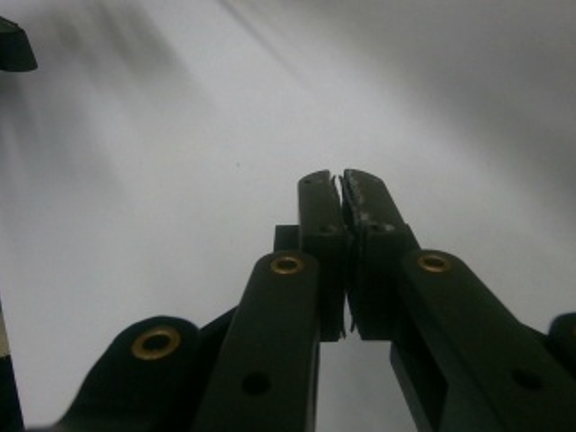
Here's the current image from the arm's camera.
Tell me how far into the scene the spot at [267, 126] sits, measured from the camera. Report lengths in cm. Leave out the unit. 18
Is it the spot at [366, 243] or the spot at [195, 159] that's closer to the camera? spot at [366, 243]
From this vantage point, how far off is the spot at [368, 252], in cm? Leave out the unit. 8
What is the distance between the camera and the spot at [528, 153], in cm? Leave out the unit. 13
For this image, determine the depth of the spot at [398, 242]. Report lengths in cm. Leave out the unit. 8
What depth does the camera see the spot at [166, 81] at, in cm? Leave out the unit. 22
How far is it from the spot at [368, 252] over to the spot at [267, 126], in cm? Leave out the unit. 11
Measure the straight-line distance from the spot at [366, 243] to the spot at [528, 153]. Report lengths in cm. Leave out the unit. 9
